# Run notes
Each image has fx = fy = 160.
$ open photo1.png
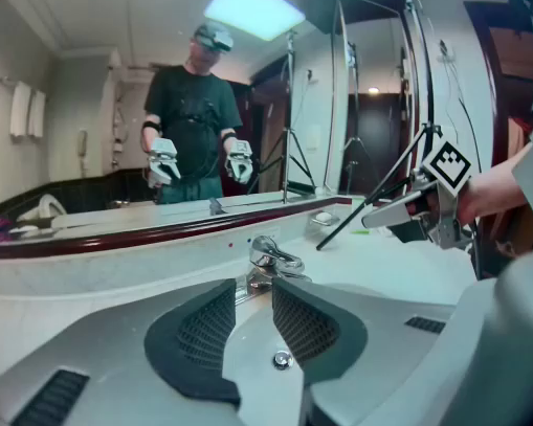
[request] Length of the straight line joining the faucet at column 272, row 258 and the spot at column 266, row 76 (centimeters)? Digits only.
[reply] 194.1
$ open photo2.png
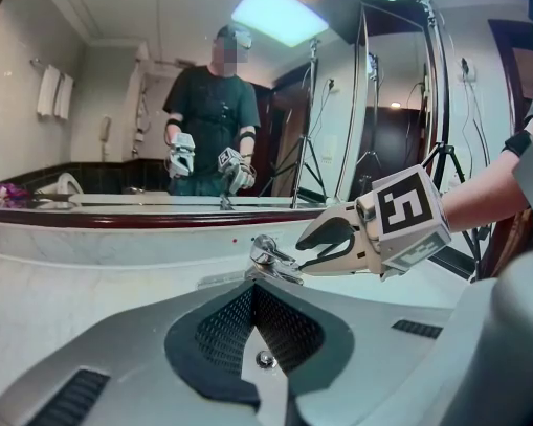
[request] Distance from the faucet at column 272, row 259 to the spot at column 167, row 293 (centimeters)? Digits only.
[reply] 22.1
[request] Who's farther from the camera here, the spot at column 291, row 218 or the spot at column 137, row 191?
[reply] spot at column 137, row 191
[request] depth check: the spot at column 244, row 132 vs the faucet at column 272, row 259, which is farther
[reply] spot at column 244, row 132
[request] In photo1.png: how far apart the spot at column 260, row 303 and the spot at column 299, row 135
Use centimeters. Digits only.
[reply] 104.0
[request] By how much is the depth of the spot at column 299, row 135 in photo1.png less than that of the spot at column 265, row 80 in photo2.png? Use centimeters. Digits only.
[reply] 50.6
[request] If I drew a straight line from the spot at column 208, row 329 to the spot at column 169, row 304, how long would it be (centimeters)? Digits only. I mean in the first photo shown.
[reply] 2.8
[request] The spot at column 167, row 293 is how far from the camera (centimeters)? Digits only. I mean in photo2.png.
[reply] 25.8
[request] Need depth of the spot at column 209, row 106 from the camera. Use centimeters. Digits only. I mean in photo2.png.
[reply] 71.1
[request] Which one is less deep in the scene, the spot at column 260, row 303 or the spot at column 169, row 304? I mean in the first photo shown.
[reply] spot at column 169, row 304
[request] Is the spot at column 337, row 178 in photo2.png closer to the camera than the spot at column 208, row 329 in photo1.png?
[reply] Nope.
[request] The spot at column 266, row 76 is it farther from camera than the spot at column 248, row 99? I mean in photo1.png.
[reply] Nope.
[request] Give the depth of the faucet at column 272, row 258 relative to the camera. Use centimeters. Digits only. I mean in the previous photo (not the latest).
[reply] 29.5
